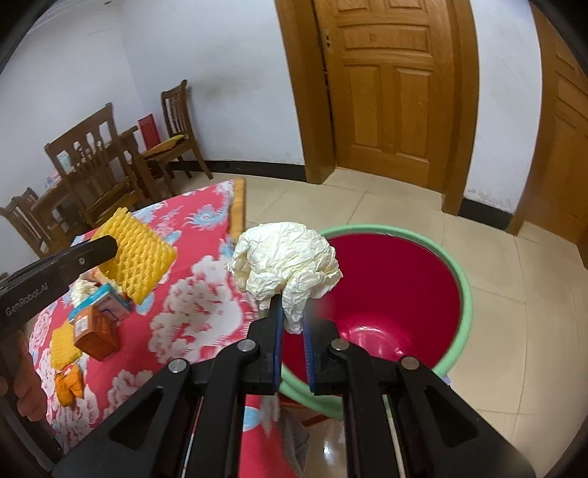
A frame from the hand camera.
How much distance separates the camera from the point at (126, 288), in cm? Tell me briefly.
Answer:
Relative to the camera, the point at (126, 288) sits at a depth of 13.2 centimeters.
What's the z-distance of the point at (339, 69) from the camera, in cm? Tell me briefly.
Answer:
The z-distance from the camera to the point at (339, 69) is 105.4 centimeters.
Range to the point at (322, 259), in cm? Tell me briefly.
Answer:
Measured from the camera, the point at (322, 259) is 10.9 centimeters away.
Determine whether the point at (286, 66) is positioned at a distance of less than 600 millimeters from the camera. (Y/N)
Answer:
N
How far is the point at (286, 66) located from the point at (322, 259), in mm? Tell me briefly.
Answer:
The distance separating the point at (286, 66) and the point at (322, 259) is roughly 1309 millimeters.
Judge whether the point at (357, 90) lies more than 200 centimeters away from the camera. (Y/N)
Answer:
N
